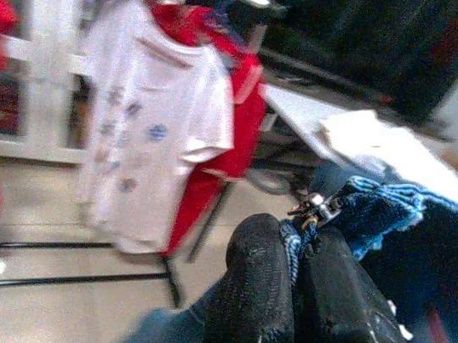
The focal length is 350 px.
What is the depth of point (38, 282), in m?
0.914
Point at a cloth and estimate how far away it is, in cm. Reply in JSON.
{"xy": [186, 25], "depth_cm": 72.7}
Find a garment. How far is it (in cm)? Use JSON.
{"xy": [163, 105], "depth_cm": 76.7}
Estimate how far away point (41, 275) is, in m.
0.934
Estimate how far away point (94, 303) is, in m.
0.932
